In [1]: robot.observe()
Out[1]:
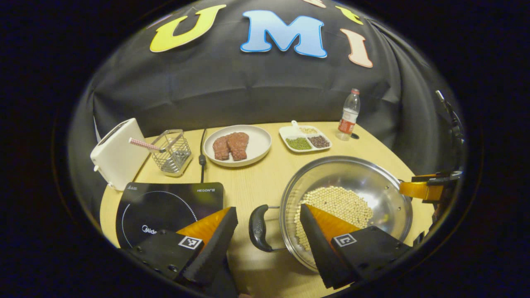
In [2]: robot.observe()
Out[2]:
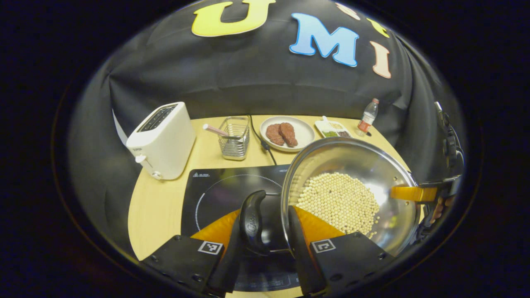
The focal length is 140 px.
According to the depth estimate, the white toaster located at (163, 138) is 26.0 cm from the camera.
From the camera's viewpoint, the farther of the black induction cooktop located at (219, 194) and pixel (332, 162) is the black induction cooktop located at (219, 194).
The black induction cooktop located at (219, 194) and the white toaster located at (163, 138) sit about 21.1 cm from each other.
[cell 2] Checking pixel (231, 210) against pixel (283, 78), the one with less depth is pixel (231, 210).
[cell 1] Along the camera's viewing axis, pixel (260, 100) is 50.5 cm out.
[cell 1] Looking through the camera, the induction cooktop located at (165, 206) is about 17.2 cm away.
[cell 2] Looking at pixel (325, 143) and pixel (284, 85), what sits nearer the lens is pixel (325, 143).
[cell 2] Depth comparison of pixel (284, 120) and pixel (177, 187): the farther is pixel (284, 120).
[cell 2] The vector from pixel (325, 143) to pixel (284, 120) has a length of 39.0 cm.
